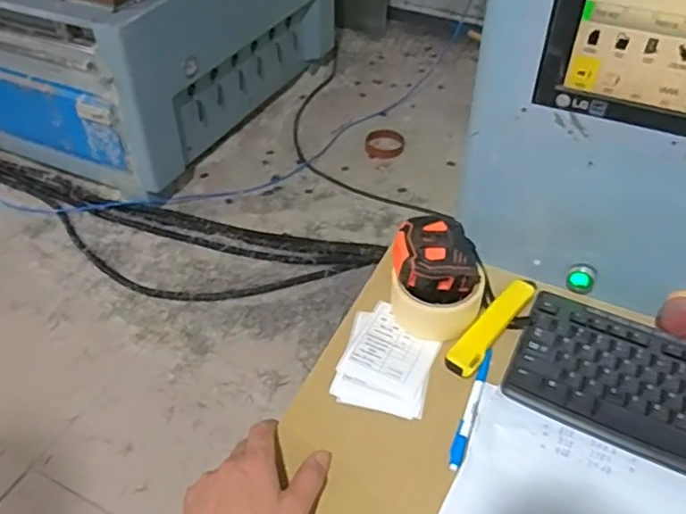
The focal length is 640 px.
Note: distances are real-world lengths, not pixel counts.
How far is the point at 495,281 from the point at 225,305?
149.4 centimetres

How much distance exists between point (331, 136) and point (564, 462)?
2.367 m

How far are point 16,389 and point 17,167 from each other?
1099 millimetres

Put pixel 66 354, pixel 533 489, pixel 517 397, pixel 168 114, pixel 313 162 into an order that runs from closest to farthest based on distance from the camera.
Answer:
1. pixel 533 489
2. pixel 517 397
3. pixel 66 354
4. pixel 168 114
5. pixel 313 162

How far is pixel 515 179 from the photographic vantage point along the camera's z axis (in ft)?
2.078

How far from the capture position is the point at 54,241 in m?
2.328

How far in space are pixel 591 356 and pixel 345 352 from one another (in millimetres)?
234

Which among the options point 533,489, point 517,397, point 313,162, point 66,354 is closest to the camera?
point 533,489

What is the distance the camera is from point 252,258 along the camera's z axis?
2.217 meters

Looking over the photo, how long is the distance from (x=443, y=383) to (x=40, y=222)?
218.0 cm

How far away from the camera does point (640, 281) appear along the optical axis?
0.643 meters

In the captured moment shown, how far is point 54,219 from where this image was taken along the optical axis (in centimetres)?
243.1

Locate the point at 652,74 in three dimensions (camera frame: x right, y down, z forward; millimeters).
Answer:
(255, -150, 526)

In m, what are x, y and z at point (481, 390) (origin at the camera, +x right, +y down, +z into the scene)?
(0.130, 0.125, 0.599)

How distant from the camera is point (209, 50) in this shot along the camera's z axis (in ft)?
7.582

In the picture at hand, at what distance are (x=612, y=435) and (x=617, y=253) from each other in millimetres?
183

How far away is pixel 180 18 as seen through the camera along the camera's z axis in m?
2.102

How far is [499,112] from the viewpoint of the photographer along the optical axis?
60.3cm

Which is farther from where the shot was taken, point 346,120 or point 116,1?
point 346,120

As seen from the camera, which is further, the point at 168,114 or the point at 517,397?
the point at 168,114

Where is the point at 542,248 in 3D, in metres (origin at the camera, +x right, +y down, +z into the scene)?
(0.210, -0.009, 0.672)

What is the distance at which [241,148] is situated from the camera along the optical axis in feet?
9.134

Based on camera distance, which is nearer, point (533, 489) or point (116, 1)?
point (533, 489)
